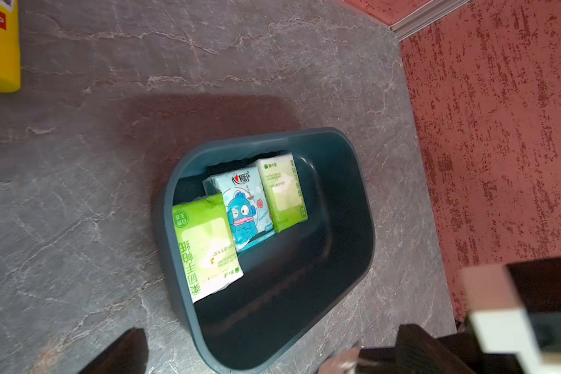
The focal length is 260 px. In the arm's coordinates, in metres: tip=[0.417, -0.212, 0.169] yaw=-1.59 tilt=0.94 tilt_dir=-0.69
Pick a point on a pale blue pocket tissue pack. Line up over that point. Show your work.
Pale blue pocket tissue pack: pixel (240, 184)
Where the gripper would land: (145, 292)
Offset right in the picture: about 0.065 m
Offset up in the picture: about 0.087 m
Picture right, in the arm's axes = (cos(yaw), sin(yaw)) = (cos(-1.59), sin(-1.59)) = (-0.019, -1.000)
Picture up, in the arm's axes = (-sin(yaw), cos(yaw)) = (1.000, -0.019)
Move = offset right * picture right + offset up * picture up = 0.065 * (-0.019, -1.000) + 0.087 * (1.000, -0.019) = (0.086, -0.067) m
Goal = tip + move = (0.417, -0.212) + (0.086, -0.067) = (0.503, -0.279) m
Length of the move = sqrt(0.086^2 + (-0.067)^2) = 0.109 m
Lined up already (within 0.02 m)? 0.109 >= 0.02, so no
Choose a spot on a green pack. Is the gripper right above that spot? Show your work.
Green pack: pixel (201, 218)
Where the gripper would land: (145, 292)
Offset right in the picture: about 0.027 m
Offset up in the picture: about 0.054 m
Picture right, in the arm's axes = (cos(yaw), sin(yaw)) = (cos(-1.59), sin(-1.59)) = (-0.019, -1.000)
Picture up, in the arm's axes = (-sin(yaw), cos(yaw)) = (1.000, -0.019)
Move = offset right * picture right + offset up * picture up = 0.027 * (-0.019, -1.000) + 0.054 * (1.000, -0.019) = (0.053, -0.028) m
Goal = tip + move = (0.417, -0.212) + (0.053, -0.028) = (0.470, -0.240) m
Length of the move = sqrt(0.053^2 + (-0.028)^2) = 0.060 m
Lined up (within 0.02 m)? 0.060 >= 0.02, so no
